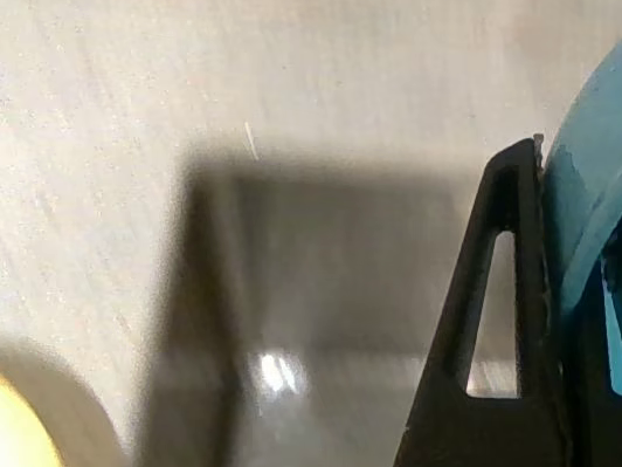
pixel (283, 16) depth value (cm) ... 40.1
spatial distance pixel (47, 245) to pixel (359, 225) (cm) ... 14.1
more distant: pixel (69, 290) or pixel (327, 96) ... pixel (327, 96)
pixel (47, 245) depth (cm) ... 32.7
pixel (385, 210) distance from viewpoint (cm) ... 37.7
